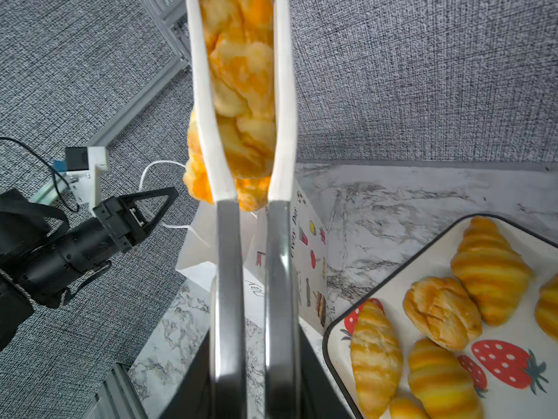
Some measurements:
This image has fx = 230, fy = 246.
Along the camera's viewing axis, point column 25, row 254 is 10 in out.
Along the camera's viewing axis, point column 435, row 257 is 17 in out.
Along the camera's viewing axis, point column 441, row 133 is 20 in out.
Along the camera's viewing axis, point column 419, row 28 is 16 in out.
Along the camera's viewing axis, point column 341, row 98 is 22 in out.
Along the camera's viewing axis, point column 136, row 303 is 25 in out.
